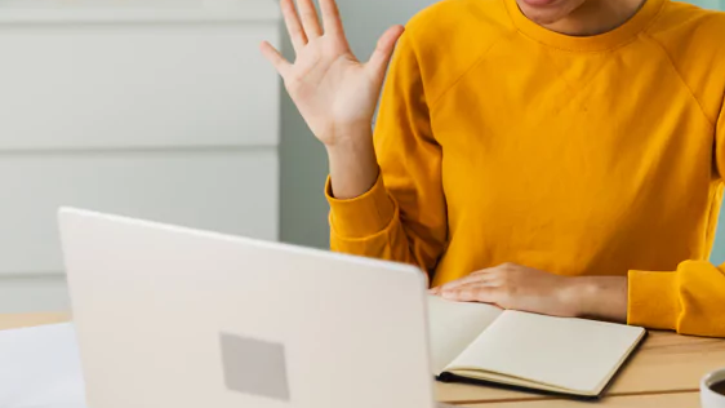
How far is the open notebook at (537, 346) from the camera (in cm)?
131.0
